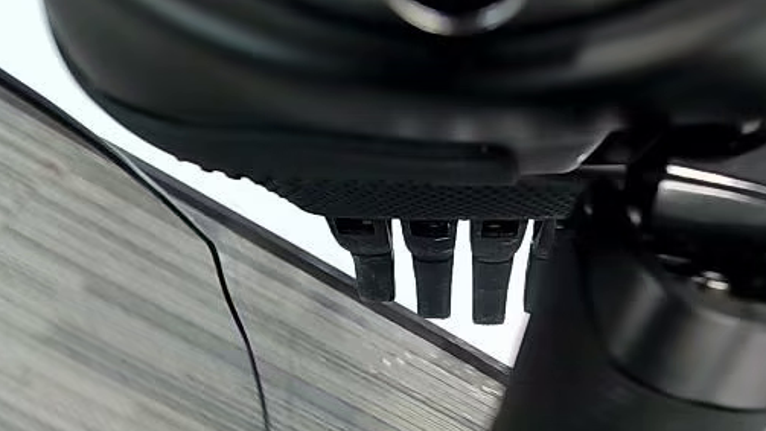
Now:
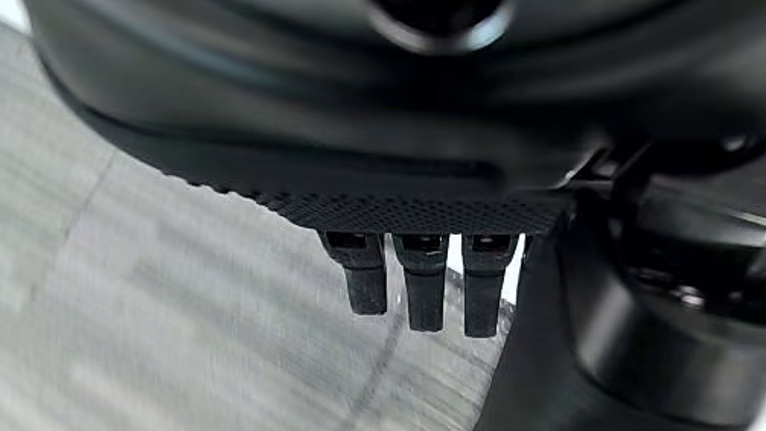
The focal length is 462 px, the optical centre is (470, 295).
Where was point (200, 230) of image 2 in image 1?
[144, 272]
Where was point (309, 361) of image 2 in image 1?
[280, 428]
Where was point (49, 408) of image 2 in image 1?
out of view
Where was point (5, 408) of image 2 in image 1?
out of view
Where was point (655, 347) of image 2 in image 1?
on the gripper
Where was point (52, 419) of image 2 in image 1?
out of view
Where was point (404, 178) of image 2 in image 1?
on the gripper
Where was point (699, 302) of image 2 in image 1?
on the gripper
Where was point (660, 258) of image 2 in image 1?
on the gripper
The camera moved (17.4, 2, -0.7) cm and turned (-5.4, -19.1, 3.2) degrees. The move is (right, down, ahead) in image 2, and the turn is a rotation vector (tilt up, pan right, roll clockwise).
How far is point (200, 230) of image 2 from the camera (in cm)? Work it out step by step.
In image 1: (144, 272)
Lens distortion: small
Without the rotation = (144, 272) rotated by (5.4, 19.1, -3.2) degrees = (334, 246)
Disparity in x = 334 - 200 = 134 px
Pixels from centre = 334 - 470 = -136 px
Depth = (focal length * move right - pixels from centre * move ahead) / disparity = (462 * 17.4 - (-136) * (-0.7)) / 134 = (8038.8 - 95.2) / 134 = 7943.6 / 134 = 59.3 cm
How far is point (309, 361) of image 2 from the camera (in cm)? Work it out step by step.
In image 1: (280, 428)
Lens distortion: small
Without the rotation = (280, 428) rotated by (5.4, 19.1, -3.2) degrees = (452, 379)
Disparity in x = 452 - 309 = 143 px
Pixels from centre = 452 - 470 = -18 px
Depth = (focal length * move right - pixels from centre * move ahead) / disparity = (462 * 17.4 - (-18) * (-0.7)) / 143 = (8038.8 - 12.6) / 143 = 8026.2 / 143 = 56.1 cm
